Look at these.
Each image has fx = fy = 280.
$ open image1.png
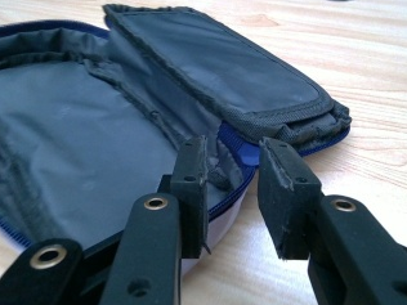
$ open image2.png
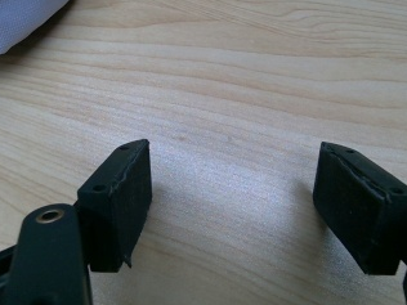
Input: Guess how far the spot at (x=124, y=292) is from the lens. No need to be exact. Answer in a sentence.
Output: The spot at (x=124, y=292) is at a depth of 90 mm.
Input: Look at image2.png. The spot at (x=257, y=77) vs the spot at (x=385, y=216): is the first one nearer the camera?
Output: No.
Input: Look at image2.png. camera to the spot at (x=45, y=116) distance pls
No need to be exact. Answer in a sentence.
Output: Relative to the camera, the spot at (x=45, y=116) sits at a depth of 125 mm.
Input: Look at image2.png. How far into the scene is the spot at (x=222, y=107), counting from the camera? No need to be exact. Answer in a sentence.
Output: The spot at (x=222, y=107) sits 126 mm from the camera.
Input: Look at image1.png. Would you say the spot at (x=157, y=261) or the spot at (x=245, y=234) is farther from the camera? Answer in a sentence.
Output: Between the spot at (x=157, y=261) and the spot at (x=245, y=234), the object deeper in the scene is the spot at (x=245, y=234).
